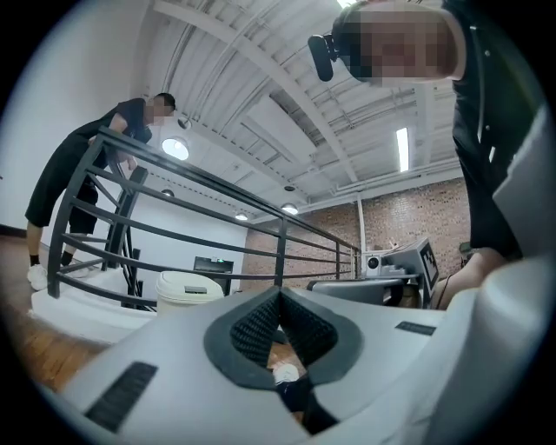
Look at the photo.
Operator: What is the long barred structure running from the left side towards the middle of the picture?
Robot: It is a dark metal railing with horizontal bars.
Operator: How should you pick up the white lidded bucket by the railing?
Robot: Grip it firmly around its sides and keep it upright so the lid stays on and nothing spills.
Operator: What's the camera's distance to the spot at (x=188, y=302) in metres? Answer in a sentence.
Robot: The spot at (x=188, y=302) has a depth from the camera of 0.32 m.
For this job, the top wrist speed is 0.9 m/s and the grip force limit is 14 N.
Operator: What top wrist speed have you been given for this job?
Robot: 0.9 m/s
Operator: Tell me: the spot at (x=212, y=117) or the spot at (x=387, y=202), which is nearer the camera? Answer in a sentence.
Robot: Of the two, the spot at (x=212, y=117) and the spot at (x=387, y=202), the one nearest the camera is the spot at (x=212, y=117).
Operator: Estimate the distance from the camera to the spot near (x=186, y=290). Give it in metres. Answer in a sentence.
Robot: The depth of the spot near (x=186, y=290) is 0.33 m.
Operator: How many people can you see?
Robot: Two people
